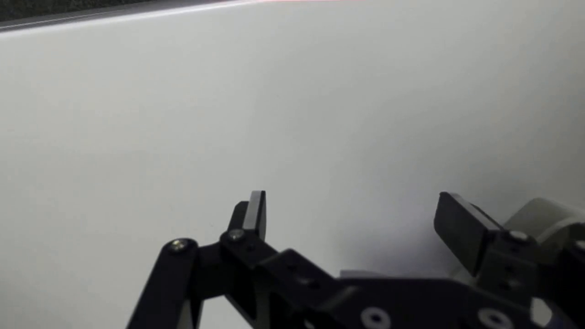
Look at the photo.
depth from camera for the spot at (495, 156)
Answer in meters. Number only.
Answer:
0.319
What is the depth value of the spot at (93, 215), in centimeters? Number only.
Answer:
36.3
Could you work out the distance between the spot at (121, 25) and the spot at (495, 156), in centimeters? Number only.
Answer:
34.5
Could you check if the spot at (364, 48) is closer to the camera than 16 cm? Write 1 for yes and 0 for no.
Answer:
0
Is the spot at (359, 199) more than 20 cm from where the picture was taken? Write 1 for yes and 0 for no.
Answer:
1
